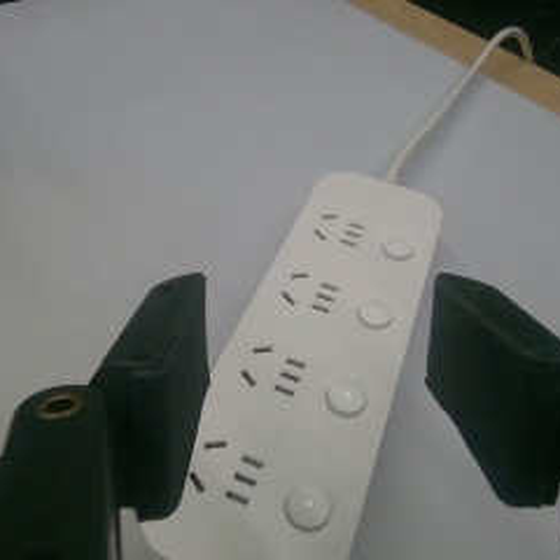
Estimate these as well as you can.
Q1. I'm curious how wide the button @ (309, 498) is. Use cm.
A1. roughly 1.4 cm

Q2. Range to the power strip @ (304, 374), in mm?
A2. roughly 195 mm

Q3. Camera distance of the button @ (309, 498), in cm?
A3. roughly 16.4 cm

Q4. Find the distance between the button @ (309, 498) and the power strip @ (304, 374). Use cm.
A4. roughly 4.6 cm

